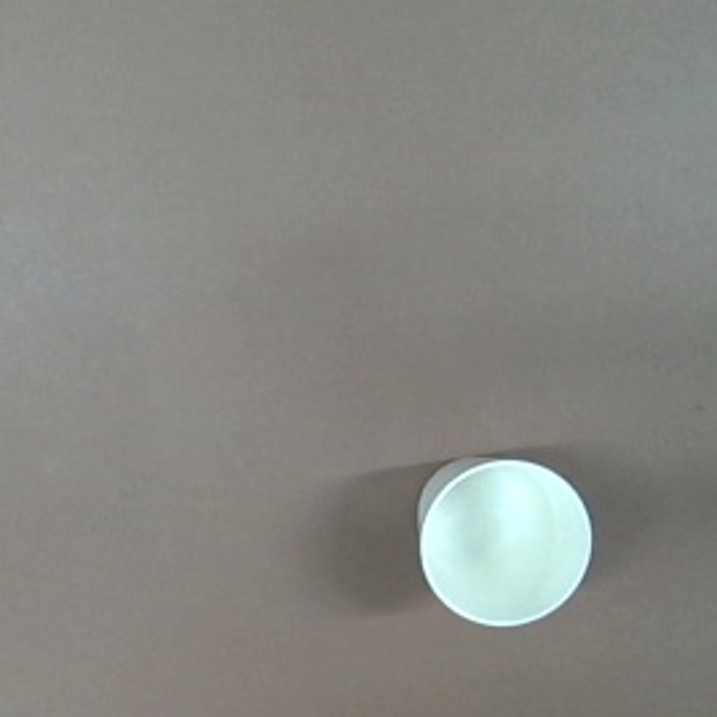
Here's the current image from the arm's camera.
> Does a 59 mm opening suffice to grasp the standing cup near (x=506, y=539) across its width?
No
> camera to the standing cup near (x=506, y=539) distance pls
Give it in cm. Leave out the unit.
50.2
